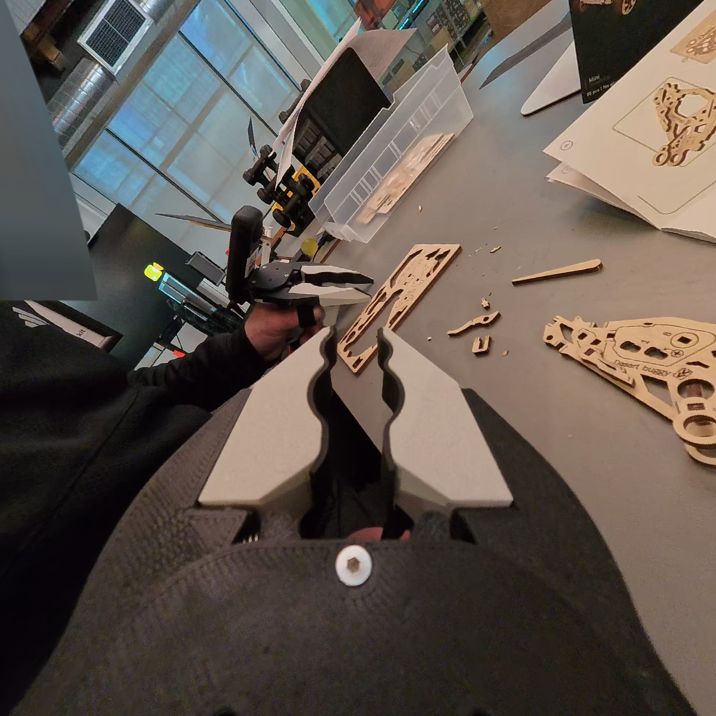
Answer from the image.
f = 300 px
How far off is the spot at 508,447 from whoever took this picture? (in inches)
3.0 inches

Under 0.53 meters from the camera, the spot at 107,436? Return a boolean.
true

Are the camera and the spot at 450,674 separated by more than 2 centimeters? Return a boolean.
true

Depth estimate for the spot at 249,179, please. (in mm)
1192 millimeters

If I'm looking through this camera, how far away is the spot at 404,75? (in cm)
436.6 centimeters

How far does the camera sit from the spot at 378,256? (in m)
0.464 meters

